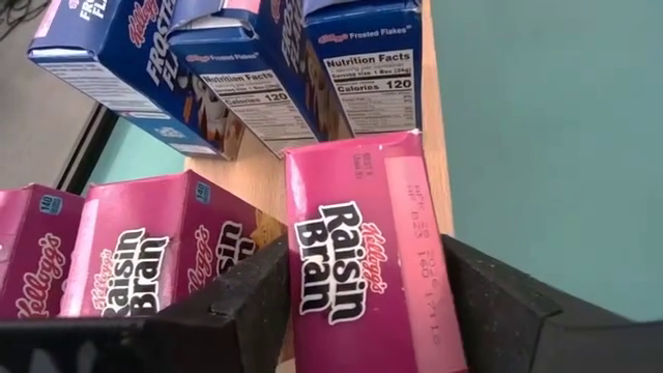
Prompt: Euclidean distance, fingertips → the blue cereal box near (363, 31)?
1) 79 mm
2) 40 mm
Response: 1) 79 mm

Prompt: Fingertips to the pink Raisin Bran box near (376, 324), what's the distance?
1) 19 mm
2) 30 mm
Response: 2) 30 mm

